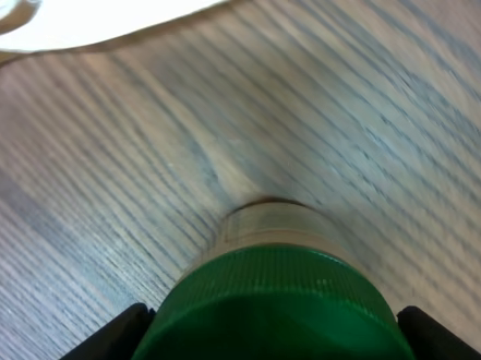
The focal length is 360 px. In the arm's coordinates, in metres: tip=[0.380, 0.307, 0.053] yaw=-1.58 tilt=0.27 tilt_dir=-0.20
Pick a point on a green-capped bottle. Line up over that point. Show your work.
Green-capped bottle: at (278, 300)
Spot straight below the gripper: (284, 324)
Error right in the picture ≈ -0.002 m
Error up in the picture ≈ 0.019 m
Picture right, in the arm's axes = (cos(yaw), sin(yaw)) = (cos(-1.58), sin(-1.58)) = (-0.009, -1.000)
Picture up, in the arm's axes = (-sin(yaw), cos(yaw)) = (1.000, -0.009)
Move = error right × picture right + error up × picture up = -0.002 × (-0.009, -1.000) + 0.019 × (1.000, -0.009) = (0.019, 0.002) m
Target = tip + move = (0.380, 0.307) + (0.019, 0.002) = (0.399, 0.309) m
Distance to move = √(0.019² + 0.002²) = 0.019 m
Lined up already (within 0.02 m)? 0.019 < 0.02, so yes
